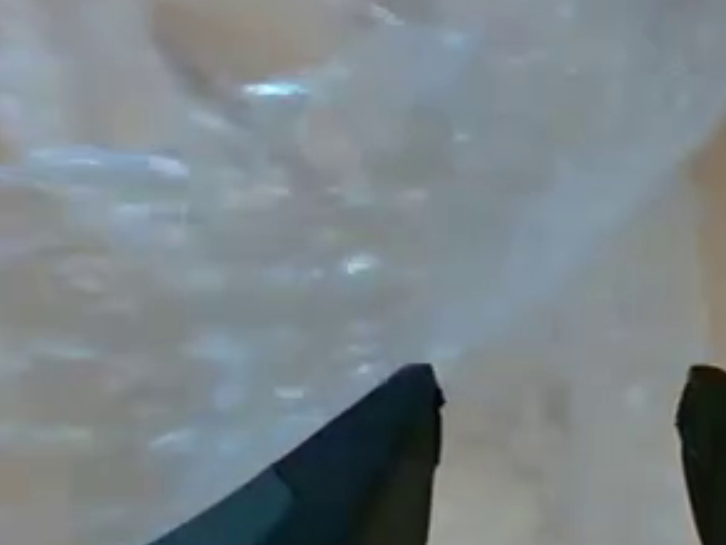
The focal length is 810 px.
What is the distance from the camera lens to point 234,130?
0.929 feet

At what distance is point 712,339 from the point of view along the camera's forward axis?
24.4 centimetres

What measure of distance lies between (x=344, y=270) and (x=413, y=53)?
76mm

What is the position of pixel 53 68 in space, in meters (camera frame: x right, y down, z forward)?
(-0.104, -0.070, 0.299)

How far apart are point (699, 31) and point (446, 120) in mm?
88

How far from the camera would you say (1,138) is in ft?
0.99

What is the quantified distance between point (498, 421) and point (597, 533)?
48 mm

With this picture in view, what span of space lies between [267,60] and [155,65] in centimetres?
3.9

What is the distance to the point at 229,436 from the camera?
10.99 inches

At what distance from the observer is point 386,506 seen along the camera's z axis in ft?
0.25

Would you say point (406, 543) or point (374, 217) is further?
point (374, 217)

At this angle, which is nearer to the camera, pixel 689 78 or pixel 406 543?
pixel 406 543

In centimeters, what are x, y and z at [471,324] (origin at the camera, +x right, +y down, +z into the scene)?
(3.6, 1.7, 26.2)

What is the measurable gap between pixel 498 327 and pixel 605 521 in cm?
7.2

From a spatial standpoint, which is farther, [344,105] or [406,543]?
[344,105]

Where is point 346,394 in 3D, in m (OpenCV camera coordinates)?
(-0.004, 0.040, 0.271)

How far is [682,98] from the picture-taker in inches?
9.80

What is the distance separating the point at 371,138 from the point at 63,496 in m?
0.16

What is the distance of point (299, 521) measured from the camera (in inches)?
2.60

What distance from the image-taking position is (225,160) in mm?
283

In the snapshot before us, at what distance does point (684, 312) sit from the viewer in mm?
246
